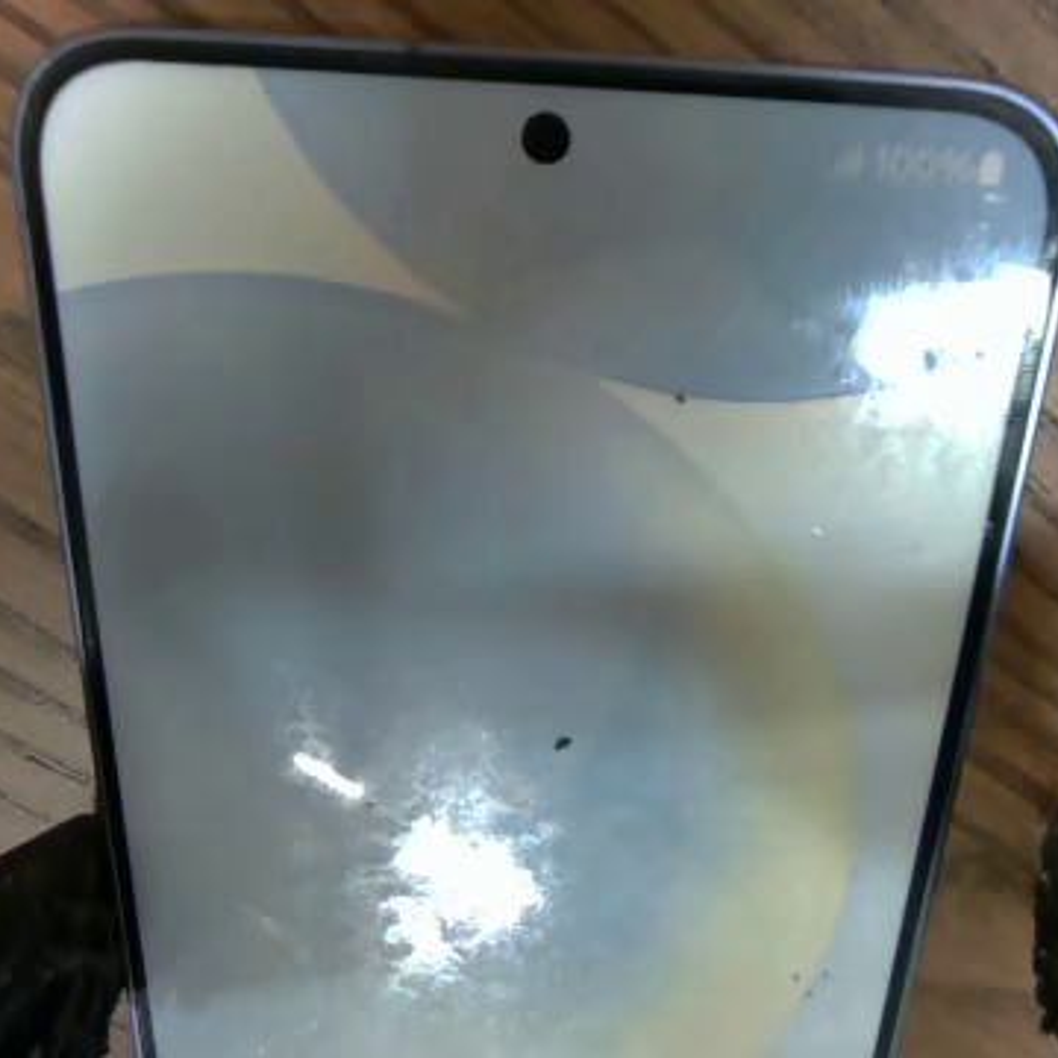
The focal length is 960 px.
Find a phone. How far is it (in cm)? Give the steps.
Position in the image: (545, 339)
Endpoints: (69, 545), (1009, 545)
Apparent size = 1009 - 69 = 940 px
Physical size ≈ 7.7 cm
Depth = focal length · physical size / apparent size = 960 · 7.7 / 940 = 7.9 cm
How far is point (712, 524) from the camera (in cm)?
7.7
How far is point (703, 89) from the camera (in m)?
0.066
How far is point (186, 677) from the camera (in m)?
0.081
